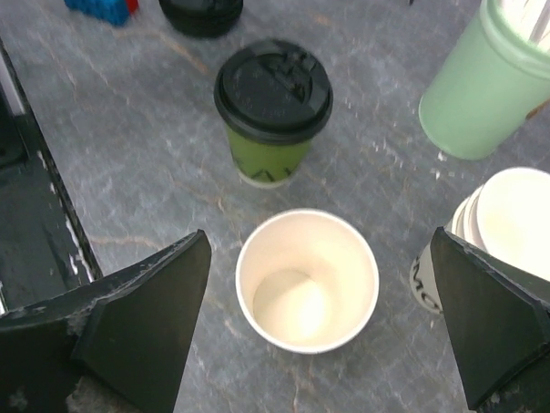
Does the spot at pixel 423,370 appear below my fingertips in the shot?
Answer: yep
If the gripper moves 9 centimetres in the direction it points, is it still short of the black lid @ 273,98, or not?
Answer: yep
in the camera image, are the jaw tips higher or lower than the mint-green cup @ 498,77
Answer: lower
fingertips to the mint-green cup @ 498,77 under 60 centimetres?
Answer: yep
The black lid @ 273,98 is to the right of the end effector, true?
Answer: nope
